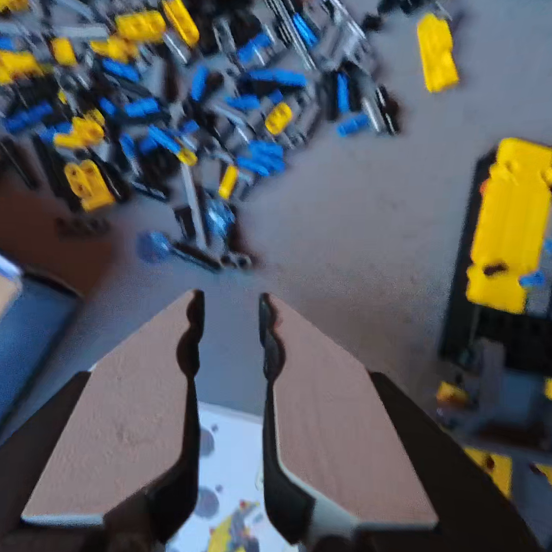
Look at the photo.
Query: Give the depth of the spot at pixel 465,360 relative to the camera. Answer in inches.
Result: around 7.0 in
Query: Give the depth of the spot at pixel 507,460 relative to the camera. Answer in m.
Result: around 0.186 m
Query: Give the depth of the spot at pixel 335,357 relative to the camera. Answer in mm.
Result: around 100 mm
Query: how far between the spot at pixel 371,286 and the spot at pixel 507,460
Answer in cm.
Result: around 10.2 cm
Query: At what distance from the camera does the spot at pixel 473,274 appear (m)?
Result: around 0.181 m
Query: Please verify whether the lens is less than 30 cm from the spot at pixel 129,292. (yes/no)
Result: yes
